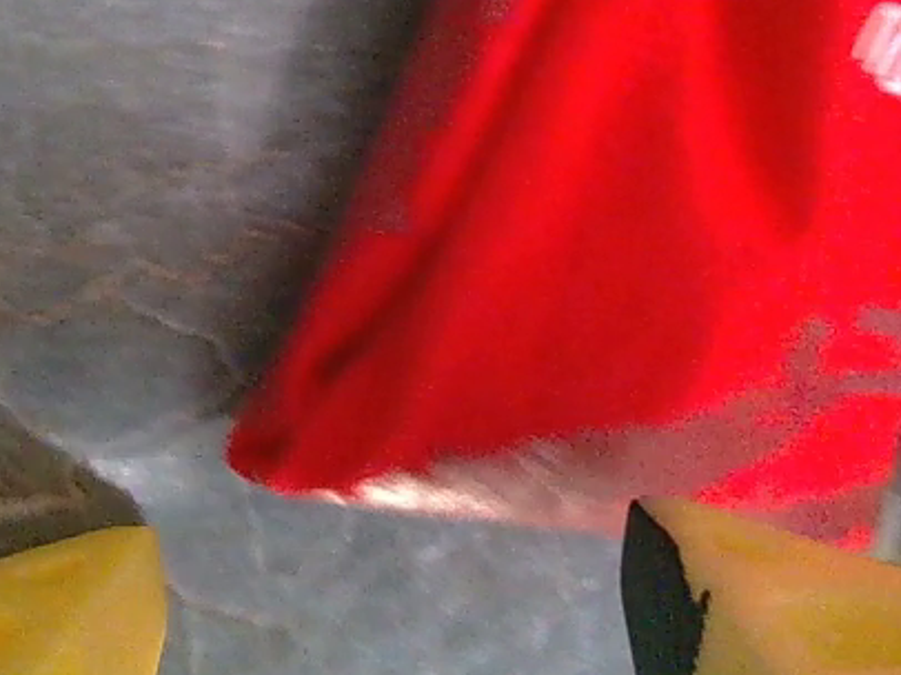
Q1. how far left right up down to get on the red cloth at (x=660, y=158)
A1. Go 2.7 cm right and 3.9 cm up.

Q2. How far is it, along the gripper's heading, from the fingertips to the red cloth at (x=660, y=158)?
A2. 1.3 cm along the approach axis.

